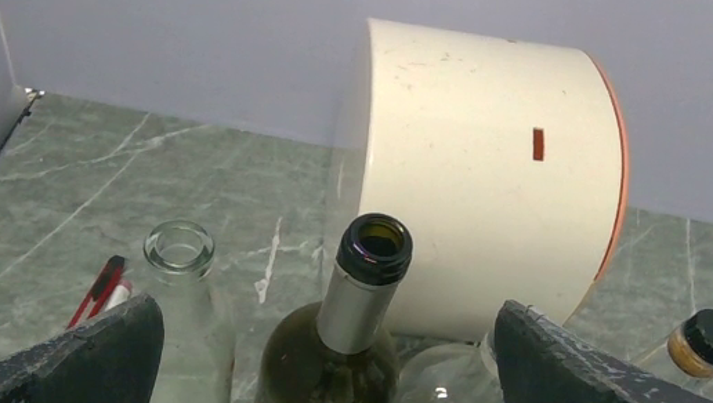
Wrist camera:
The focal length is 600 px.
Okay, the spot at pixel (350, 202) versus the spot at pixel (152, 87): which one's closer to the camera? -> the spot at pixel (350, 202)
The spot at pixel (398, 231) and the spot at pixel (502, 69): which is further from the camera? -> the spot at pixel (502, 69)
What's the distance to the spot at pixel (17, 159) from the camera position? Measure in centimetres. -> 58.8 cm
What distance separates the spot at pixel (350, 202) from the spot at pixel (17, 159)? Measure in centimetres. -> 37.7 cm
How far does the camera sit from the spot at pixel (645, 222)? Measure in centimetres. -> 72.1 cm
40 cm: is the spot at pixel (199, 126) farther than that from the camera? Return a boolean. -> true
